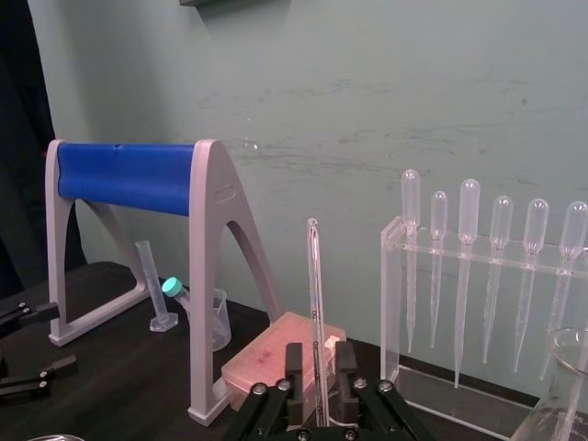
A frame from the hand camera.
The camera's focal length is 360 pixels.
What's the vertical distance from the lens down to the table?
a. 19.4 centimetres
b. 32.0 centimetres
b. 32.0 centimetres

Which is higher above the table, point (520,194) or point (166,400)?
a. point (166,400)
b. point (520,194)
b. point (520,194)

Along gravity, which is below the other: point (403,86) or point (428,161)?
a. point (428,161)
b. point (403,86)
a. point (428,161)

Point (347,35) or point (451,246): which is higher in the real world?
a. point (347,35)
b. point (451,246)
a. point (347,35)

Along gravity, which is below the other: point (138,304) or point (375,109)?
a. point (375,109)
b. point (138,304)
b. point (138,304)

